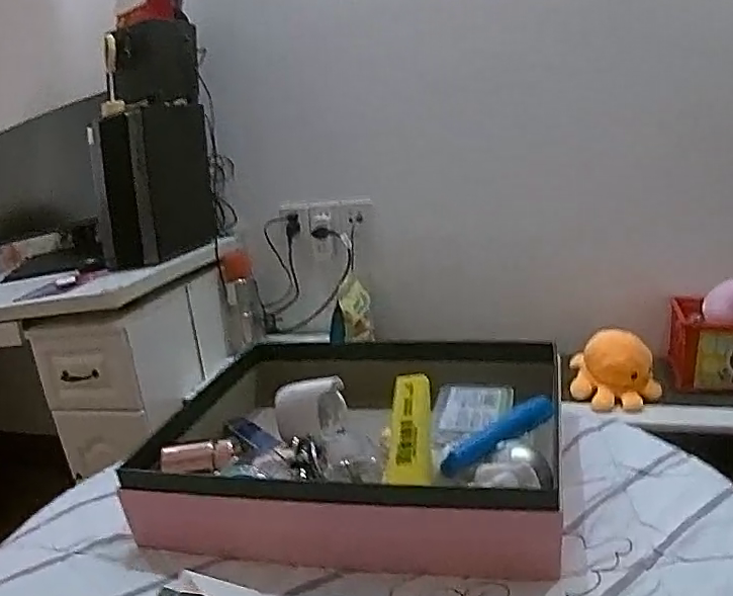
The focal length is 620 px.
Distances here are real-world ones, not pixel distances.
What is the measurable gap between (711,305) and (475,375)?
0.959m

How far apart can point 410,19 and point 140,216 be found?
76.9 cm

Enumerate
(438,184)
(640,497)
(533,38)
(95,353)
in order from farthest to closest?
(438,184)
(533,38)
(95,353)
(640,497)

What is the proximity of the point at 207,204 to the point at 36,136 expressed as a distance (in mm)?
627

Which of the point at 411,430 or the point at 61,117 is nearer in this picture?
the point at 411,430

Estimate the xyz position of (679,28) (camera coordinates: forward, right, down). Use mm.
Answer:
(1227, 677, -664)

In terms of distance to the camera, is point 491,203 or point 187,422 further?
point 491,203

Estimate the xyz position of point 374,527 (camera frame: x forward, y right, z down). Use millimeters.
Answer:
(328, 2, 125)

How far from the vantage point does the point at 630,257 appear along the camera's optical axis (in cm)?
139.3

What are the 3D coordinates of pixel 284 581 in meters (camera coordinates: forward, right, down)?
(0.335, -0.052, 0.161)

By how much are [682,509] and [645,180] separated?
1.168 m

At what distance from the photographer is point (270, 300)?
1679 millimetres

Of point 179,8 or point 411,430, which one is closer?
point 411,430

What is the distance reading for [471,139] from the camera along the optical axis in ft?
4.733

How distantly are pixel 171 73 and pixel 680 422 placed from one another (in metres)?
1.387

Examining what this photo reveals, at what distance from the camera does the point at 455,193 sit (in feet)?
4.870

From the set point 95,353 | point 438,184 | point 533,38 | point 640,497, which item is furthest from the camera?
point 438,184

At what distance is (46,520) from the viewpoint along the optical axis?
0.419 metres

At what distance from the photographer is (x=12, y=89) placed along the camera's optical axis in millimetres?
1816

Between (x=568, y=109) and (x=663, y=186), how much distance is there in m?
0.285

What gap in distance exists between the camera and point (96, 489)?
0.457 meters

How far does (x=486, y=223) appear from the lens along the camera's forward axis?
148.0cm

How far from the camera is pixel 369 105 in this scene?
1.495m
